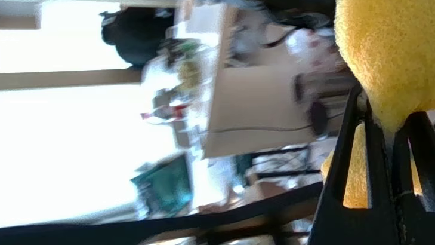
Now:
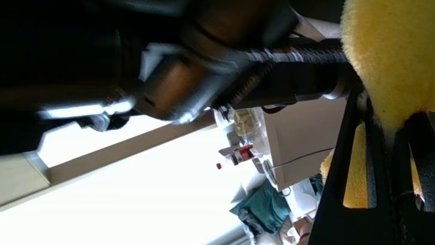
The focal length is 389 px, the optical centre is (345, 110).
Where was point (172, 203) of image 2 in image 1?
[66, 153]
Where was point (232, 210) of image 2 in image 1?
[133, 179]
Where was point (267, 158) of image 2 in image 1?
[200, 122]
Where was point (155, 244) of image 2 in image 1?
[30, 194]
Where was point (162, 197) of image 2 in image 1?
[56, 144]
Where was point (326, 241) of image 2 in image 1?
on the gripper
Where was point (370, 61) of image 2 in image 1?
moved
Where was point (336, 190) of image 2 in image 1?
on the gripper
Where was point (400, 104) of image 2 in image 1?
moved
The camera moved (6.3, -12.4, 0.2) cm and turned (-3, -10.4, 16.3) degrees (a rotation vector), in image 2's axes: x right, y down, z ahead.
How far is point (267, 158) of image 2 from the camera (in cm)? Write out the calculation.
Match in image 1: (200, 122)
Lens distortion: small
Corrected for the turn = (200, 122) rotated by (3, 10.4, -16.3) degrees = (281, 130)
Shift in y = 130 − 158 = -28 px
Pixels from centre = 130 − 110 = 20 px
Depth = (focal length × move down − pixels from centre × move ahead) ÷ shift = (389 × (-12.4) − 20 × 0.2) ÷ (-28) = (-4823.6 − 4) ÷ (-28) = -4827.6 ÷ (-28) = 172.4 cm
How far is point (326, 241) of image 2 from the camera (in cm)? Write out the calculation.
Match in image 1: it moves with the camera, so can't triangulate
Depth by eye ≈ 7.4 cm
